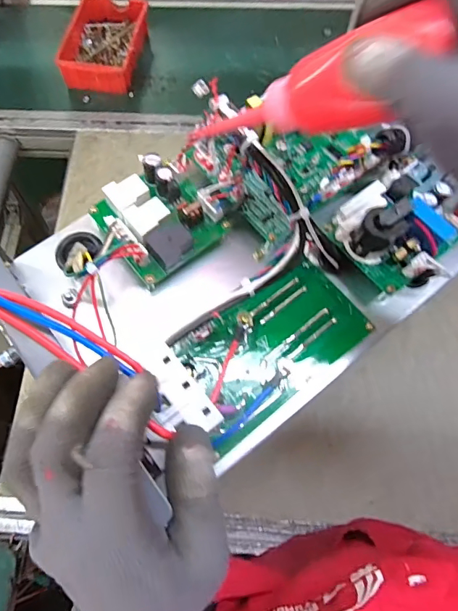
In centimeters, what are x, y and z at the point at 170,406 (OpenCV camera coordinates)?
(-3.3, 5.4, 24.1)

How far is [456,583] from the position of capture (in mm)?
244

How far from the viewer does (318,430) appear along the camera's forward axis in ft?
1.972

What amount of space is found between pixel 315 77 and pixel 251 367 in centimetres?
21.2

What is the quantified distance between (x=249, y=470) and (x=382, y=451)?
0.561ft

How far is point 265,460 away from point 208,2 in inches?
35.30

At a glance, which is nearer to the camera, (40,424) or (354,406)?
(40,424)

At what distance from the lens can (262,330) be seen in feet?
1.227

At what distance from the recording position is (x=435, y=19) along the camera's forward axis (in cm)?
20.8

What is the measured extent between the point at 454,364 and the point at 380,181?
36.7 cm

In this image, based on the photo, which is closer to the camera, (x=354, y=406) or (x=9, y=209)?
(x=354, y=406)

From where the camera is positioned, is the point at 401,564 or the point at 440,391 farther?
the point at 440,391

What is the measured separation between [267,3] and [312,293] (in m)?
0.798

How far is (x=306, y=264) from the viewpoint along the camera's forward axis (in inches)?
15.62

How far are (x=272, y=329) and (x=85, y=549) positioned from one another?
0.749ft

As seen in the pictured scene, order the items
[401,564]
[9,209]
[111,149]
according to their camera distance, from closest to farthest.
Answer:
[401,564]
[111,149]
[9,209]

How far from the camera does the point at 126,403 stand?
19.7 cm

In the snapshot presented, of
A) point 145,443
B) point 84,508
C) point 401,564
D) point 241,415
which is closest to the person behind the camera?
point 84,508

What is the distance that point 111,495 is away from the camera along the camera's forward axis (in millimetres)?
184

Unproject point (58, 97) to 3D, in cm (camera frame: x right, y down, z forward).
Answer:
(-32.5, -39.6, 80.4)

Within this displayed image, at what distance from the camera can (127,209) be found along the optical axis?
0.360m

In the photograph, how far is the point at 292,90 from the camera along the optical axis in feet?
0.842

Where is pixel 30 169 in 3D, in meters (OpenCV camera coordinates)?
(-0.505, -0.346, 1.075)
